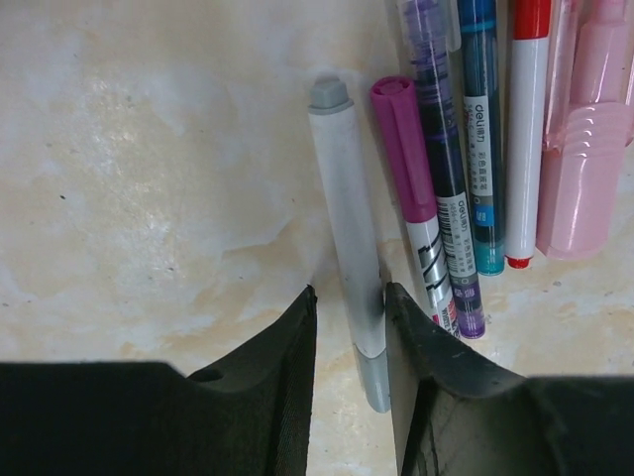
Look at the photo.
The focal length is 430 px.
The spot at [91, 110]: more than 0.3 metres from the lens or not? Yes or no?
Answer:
No
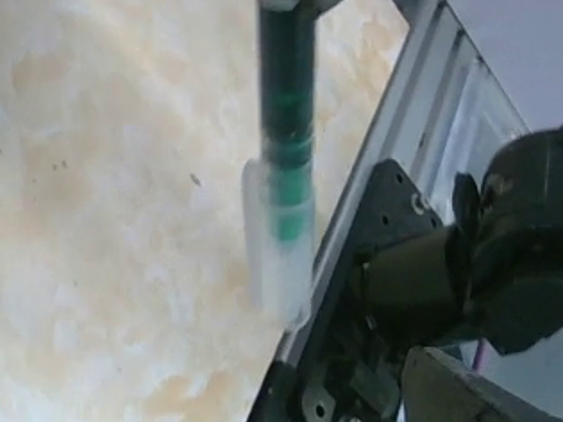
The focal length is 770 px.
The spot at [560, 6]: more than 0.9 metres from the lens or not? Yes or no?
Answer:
No
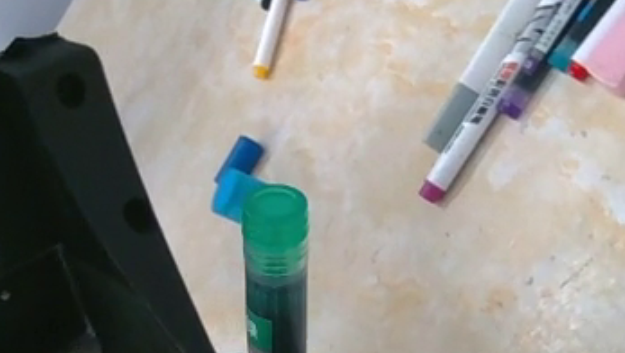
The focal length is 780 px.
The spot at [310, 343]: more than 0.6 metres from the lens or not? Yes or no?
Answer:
No
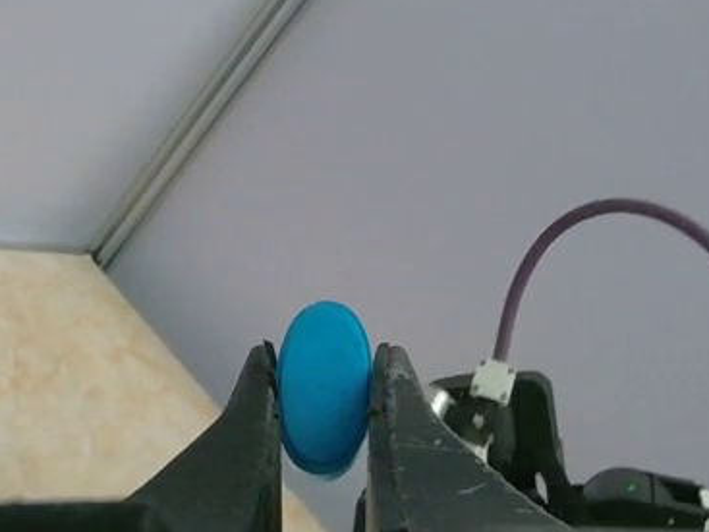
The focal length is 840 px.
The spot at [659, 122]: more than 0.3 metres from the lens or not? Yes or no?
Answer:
Yes
